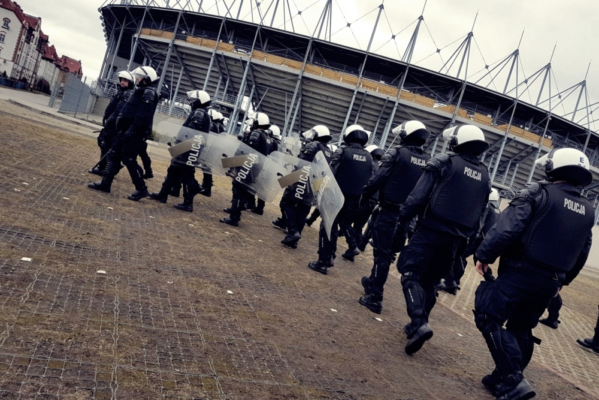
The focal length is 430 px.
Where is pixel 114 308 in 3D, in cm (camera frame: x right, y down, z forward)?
(-124, 72, 287)

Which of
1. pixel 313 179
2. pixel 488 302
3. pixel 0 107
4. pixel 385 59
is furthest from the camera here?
pixel 385 59

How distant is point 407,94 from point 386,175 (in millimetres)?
23112

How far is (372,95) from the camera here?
86.9ft

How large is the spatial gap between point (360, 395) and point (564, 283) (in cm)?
195

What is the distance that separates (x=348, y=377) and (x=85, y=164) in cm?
744

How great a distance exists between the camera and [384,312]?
192 inches

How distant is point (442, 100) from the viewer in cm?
2925

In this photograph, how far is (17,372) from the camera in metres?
1.95

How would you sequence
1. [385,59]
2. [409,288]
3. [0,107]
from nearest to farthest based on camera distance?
[409,288] → [0,107] → [385,59]

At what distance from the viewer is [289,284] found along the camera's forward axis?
470 centimetres

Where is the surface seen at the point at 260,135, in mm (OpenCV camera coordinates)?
(-629, -1028, 6875)

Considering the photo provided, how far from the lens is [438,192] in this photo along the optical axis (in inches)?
150

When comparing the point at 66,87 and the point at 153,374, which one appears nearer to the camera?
the point at 153,374

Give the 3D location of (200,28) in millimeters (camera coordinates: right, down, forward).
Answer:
(-7321, -12728, 31859)

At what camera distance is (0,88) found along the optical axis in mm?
30141

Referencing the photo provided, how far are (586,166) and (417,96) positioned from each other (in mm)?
24346

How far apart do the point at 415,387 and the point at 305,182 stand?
353cm

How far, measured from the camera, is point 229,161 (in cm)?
673

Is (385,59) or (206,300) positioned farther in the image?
(385,59)

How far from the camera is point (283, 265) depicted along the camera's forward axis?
214 inches

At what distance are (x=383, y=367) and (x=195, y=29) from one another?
33.2m
